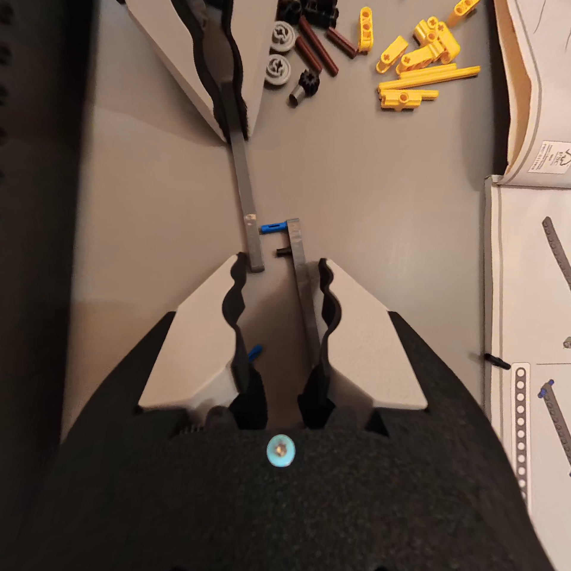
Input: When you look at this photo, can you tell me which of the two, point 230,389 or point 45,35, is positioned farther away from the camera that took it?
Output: Point 45,35.
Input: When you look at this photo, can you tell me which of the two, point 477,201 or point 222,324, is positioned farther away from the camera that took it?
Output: Point 477,201.
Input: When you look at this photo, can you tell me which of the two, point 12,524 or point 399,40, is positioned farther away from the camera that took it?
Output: Point 399,40.
